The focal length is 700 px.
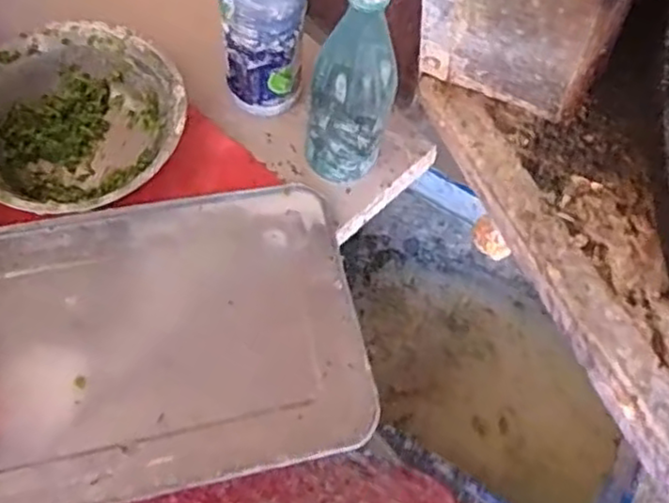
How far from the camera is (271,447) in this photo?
52.2cm

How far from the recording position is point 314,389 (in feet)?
1.790

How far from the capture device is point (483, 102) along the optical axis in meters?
0.572

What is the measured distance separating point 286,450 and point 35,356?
215mm

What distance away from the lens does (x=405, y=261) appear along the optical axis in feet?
2.975

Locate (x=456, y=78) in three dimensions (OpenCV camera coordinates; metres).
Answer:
(0.100, -0.145, 0.570)

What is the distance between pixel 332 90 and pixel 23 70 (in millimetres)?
291

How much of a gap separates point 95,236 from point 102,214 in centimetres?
2.0

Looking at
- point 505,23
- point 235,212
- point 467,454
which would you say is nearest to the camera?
point 505,23

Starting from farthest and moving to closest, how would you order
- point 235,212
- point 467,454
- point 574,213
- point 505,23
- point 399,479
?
point 467,454 → point 399,479 → point 235,212 → point 574,213 → point 505,23

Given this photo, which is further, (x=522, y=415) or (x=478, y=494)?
(x=522, y=415)

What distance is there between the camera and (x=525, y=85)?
0.534 meters

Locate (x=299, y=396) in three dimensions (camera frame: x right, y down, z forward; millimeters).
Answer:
(-28, 107, 545)

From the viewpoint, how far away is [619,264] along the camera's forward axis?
52.3 cm

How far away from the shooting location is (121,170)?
62.1 centimetres

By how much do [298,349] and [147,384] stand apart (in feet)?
0.396

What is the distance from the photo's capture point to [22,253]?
1.926 ft

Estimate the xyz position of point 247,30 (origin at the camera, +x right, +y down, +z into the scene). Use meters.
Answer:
(-0.071, -0.179, 0.543)

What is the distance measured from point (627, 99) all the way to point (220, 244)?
1.168 ft

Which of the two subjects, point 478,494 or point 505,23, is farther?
point 478,494

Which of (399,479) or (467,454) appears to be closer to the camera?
(399,479)

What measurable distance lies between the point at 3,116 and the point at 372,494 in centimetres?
47.6

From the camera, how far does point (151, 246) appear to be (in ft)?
1.973
